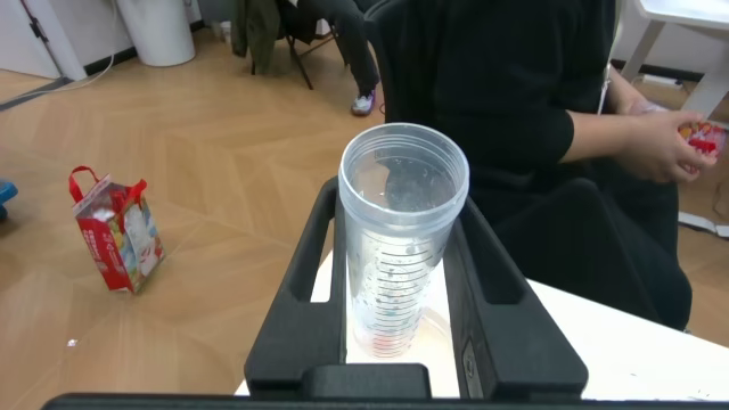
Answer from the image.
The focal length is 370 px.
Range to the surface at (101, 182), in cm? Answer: Close to 101.4 centimeters.
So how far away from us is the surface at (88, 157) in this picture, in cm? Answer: Somewhere near 160.4 centimeters.
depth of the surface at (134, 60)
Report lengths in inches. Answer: 93.5 inches, roughly.
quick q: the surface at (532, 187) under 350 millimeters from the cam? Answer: no
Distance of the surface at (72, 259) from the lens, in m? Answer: I'd say 1.198 meters.
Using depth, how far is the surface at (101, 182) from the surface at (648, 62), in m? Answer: About 3.259 meters, straight-line.
